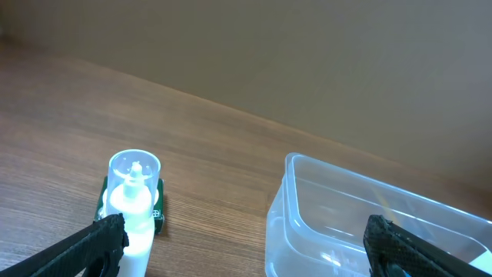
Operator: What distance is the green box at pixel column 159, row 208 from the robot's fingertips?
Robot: 7.8 inches.
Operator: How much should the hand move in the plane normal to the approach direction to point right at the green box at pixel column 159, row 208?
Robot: 3.6 inches to the left / 4.4 inches down.
